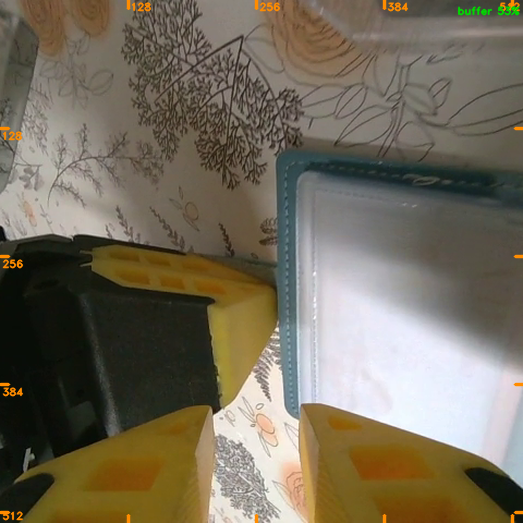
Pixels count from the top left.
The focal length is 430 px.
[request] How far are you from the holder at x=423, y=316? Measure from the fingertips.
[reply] 4.8 centimeters.
